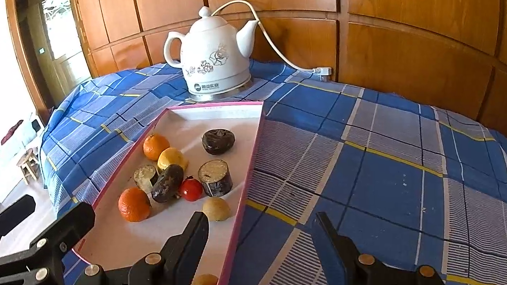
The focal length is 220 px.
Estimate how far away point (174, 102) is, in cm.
46.3
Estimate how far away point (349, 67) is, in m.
0.46
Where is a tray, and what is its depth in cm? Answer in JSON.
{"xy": [116, 243], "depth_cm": 20.2}
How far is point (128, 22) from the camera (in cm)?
70.2
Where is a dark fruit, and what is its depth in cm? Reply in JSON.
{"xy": [219, 140], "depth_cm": 29.2}
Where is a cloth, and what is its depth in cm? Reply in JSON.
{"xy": [419, 184], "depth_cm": 23.4}
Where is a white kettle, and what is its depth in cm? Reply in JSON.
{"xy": [215, 53], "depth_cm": 38.5}
